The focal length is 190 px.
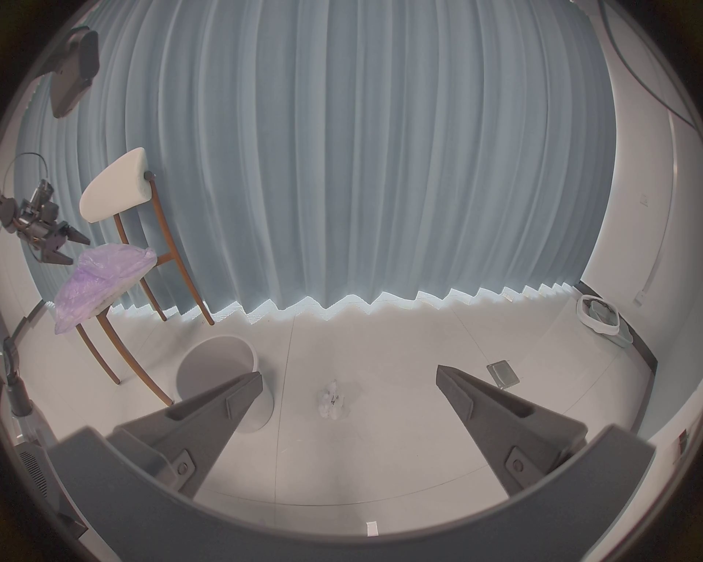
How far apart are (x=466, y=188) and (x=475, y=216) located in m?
0.136

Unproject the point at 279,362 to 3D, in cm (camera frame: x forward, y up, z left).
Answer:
(65.3, -30.2, 27.0)

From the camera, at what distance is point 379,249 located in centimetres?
76.3

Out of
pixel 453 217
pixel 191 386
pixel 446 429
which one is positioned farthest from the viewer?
pixel 453 217

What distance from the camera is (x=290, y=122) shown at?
0.506 metres

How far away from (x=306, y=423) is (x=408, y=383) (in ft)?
1.167

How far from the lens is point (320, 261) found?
29.37 inches

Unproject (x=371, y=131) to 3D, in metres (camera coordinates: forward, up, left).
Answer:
(0.545, 0.514, -0.069)

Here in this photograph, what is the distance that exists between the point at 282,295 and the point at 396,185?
2.152 feet

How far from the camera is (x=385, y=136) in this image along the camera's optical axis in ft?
1.728

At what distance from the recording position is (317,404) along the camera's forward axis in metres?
0.526

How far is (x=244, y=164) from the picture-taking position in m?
0.572

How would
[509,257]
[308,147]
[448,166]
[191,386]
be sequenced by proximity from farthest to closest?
[509,257]
[448,166]
[308,147]
[191,386]

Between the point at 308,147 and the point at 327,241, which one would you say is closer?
the point at 308,147

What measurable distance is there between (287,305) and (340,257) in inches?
13.26

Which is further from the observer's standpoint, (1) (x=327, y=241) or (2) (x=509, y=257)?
(2) (x=509, y=257)

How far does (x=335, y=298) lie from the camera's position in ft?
2.923

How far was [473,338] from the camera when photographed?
0.734 metres

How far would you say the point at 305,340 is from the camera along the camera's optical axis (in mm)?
752

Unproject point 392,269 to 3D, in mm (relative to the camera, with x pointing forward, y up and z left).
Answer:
(871, 60, -194)

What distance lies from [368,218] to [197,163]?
2.372ft

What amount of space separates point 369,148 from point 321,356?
778mm

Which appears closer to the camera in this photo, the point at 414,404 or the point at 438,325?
the point at 414,404
